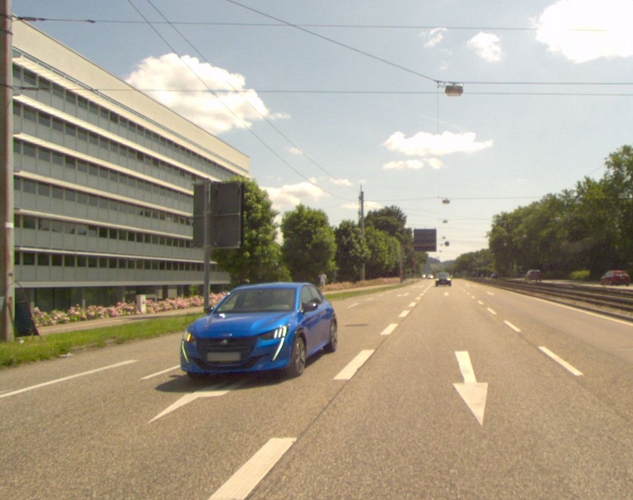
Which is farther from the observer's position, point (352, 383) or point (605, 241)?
point (605, 241)

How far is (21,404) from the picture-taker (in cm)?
866

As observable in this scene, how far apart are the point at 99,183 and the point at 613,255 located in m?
64.2

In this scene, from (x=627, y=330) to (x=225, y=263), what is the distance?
27.9 m

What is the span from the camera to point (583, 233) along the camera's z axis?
7285 centimetres

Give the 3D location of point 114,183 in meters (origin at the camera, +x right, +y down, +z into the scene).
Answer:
(-22.10, -7.43, 70.08)

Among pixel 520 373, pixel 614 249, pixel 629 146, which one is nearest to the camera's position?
pixel 520 373

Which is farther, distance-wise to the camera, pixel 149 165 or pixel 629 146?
pixel 149 165

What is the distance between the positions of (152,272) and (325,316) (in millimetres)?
69702

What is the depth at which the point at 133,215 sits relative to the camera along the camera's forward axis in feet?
241

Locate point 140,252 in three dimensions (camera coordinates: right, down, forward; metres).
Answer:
(-20.63, 0.50, 74.62)

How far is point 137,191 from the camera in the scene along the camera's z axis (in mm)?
74381

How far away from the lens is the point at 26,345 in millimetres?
14077

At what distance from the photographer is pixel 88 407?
817 centimetres

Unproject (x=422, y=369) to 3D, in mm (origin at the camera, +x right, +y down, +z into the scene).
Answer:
(1901, 2079, 9069)

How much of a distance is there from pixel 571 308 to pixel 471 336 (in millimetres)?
9953

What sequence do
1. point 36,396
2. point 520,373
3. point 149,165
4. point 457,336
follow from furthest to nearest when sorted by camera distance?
point 149,165 > point 457,336 > point 36,396 > point 520,373

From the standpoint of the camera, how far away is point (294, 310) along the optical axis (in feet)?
29.9

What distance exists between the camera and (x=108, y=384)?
9.87 meters

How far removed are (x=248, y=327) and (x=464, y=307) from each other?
56.6 ft

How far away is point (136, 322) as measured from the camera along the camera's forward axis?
21.5 m

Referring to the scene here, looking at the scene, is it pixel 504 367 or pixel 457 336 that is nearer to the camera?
pixel 504 367

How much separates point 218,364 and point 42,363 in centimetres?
619
